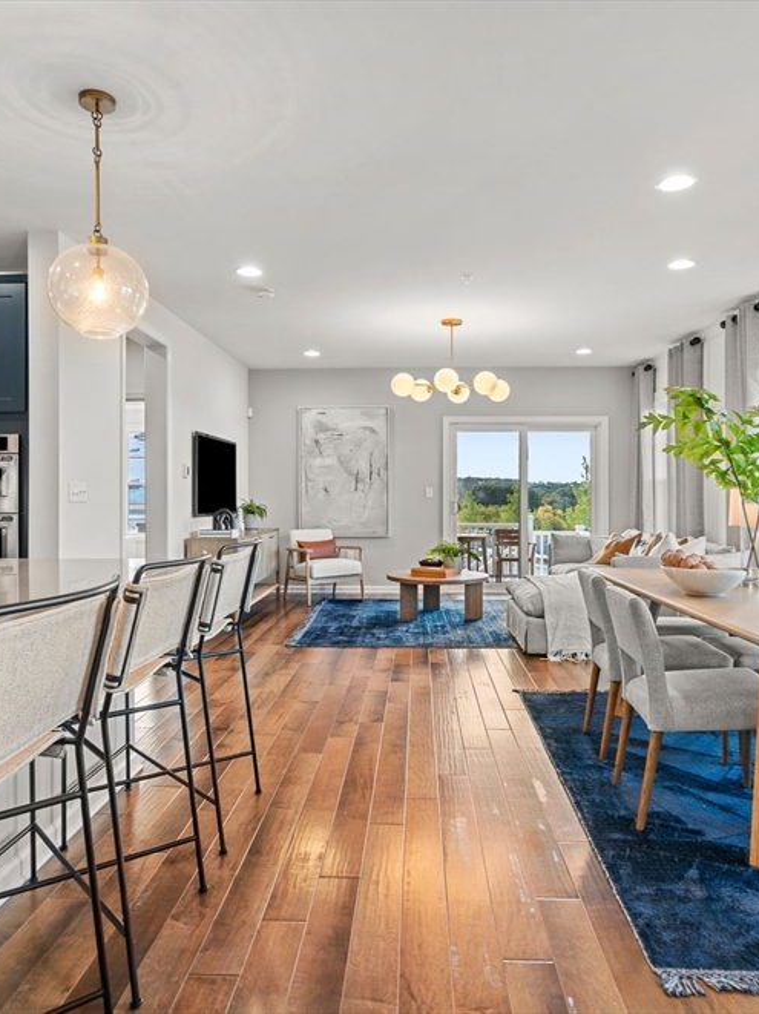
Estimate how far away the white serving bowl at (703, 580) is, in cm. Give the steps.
Edge pixels: (664, 574), (746, 575)
Real size ≈ 32.3 cm
Size in pixels = √((746 - 664)² + (575 - 574)²) = 82 px
Focal length ≈ 710 px
Distance from the camera = focal length · real size / size in pixels = 710 · 32.3 / 82 = 279.7 cm
